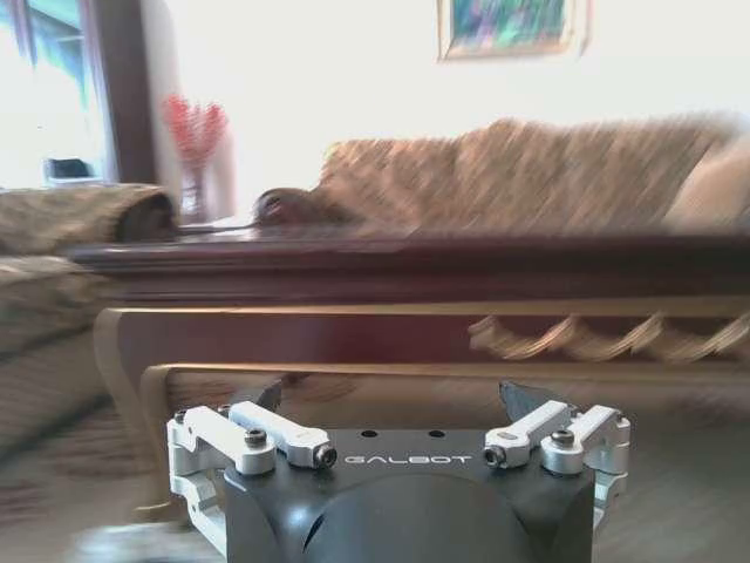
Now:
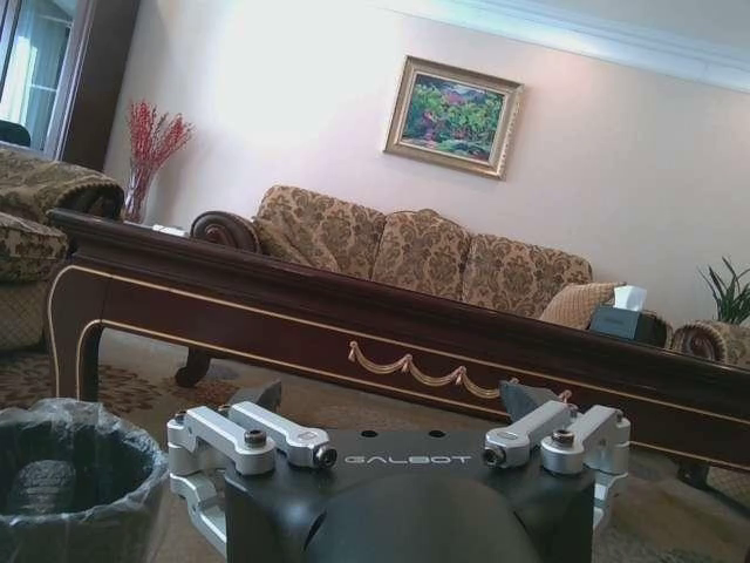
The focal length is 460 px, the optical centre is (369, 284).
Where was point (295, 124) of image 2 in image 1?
[331, 70]
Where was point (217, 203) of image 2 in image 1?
[275, 179]
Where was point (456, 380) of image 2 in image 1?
[633, 346]
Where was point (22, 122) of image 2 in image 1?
[75, 154]
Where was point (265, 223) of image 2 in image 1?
[325, 188]
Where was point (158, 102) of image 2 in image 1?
[186, 91]
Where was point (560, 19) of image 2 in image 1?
out of view
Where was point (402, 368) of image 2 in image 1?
[549, 346]
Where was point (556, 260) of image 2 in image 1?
[674, 138]
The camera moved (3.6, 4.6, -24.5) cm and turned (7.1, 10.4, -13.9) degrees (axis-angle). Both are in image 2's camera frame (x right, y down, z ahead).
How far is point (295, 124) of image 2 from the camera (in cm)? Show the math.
Match in image 1: (331, 70)
Lens distortion: small
With the camera's turn undone = (331, 70) rotated by (-7.1, -10.4, 13.9) degrees = (295, 119)
Shift in y = 119 - 124 = -5 px, too small to triangulate
Depth: about 304.8 cm
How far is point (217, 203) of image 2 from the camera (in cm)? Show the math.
Match in image 1: (275, 179)
Lens distortion: small
With the camera's turn undone = (275, 179) rotated by (-7.1, -10.4, 13.9) degrees = (210, 203)
Shift in x = 210 - 217 = -7 px, too small to triangulate
Depth: about 304.3 cm
